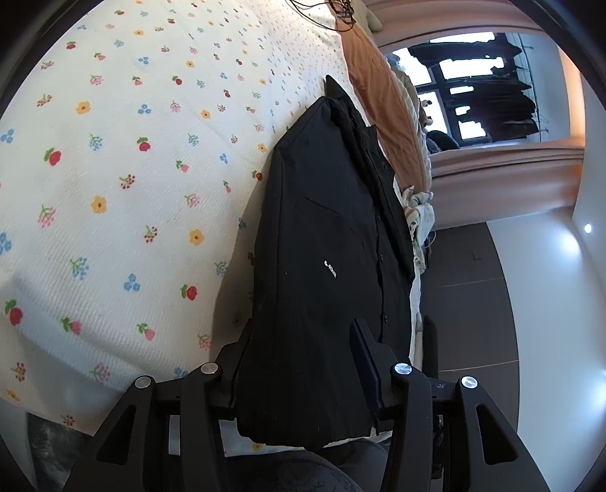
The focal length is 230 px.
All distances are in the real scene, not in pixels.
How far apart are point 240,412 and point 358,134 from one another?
0.400m

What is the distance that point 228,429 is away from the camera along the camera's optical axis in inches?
3.57

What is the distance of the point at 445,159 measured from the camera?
4.593 feet

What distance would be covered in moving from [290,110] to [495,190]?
2.085m

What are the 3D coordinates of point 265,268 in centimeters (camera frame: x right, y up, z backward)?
(-2.0, -0.3, -11.5)

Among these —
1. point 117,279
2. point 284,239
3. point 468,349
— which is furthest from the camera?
point 468,349

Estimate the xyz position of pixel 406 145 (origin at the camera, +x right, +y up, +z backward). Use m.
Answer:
(0.423, 0.487, -0.813)

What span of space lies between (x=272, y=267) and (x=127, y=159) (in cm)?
8.7

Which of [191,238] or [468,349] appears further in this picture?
[468,349]

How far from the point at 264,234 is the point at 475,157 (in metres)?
1.903

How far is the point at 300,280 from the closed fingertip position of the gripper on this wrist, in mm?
28

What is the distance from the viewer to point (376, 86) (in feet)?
2.026

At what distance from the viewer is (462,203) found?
164.7 centimetres

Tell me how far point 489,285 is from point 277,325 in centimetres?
202.0

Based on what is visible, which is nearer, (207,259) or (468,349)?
(207,259)

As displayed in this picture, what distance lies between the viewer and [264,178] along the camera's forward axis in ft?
0.482

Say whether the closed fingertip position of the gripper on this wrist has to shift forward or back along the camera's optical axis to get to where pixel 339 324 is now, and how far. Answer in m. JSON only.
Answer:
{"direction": "forward", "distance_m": 0.047}

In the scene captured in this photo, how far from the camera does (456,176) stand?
4.796ft

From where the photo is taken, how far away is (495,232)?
1.634 meters

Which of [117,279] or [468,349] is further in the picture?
[468,349]

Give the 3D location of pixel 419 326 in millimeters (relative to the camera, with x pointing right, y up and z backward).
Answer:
(389, -215, -701)

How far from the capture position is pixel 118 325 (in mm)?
60

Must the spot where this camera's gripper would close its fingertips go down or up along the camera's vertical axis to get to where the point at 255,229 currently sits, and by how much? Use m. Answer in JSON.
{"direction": "up", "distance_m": 0.054}

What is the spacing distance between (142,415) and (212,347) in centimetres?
5.1

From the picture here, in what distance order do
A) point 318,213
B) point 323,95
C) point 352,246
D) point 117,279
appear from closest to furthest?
point 117,279 < point 318,213 < point 352,246 < point 323,95

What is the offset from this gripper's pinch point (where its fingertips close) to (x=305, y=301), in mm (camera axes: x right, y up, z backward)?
(1, 10, -14)

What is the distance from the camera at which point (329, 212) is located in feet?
0.710
